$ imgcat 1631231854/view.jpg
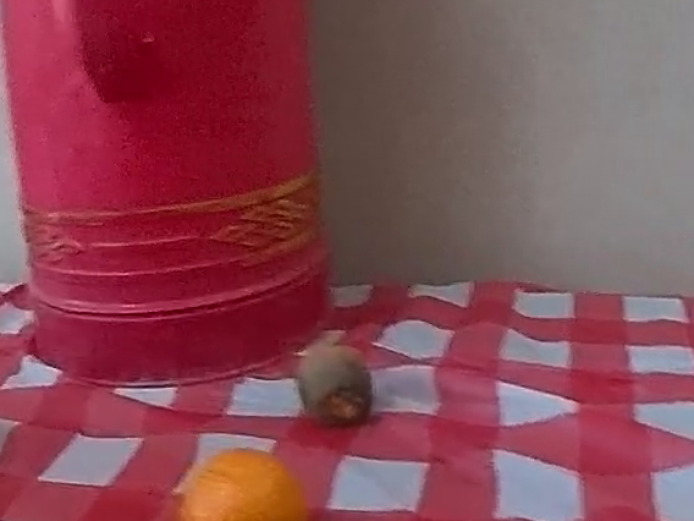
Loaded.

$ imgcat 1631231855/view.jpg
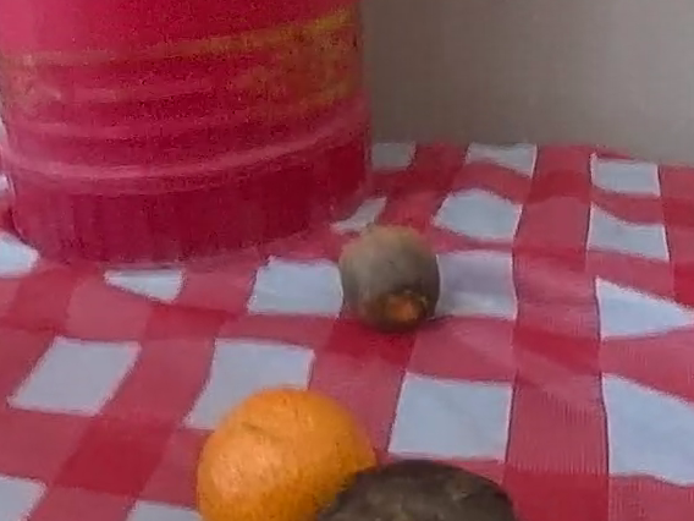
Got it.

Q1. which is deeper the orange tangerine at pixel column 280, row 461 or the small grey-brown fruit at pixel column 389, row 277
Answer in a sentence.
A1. The small grey-brown fruit is deeper.

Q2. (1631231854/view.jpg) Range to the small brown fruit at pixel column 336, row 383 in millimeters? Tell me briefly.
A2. Roughly 340 mm from the viewpoint.

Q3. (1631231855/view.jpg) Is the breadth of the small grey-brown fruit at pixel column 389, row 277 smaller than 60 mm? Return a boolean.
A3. True

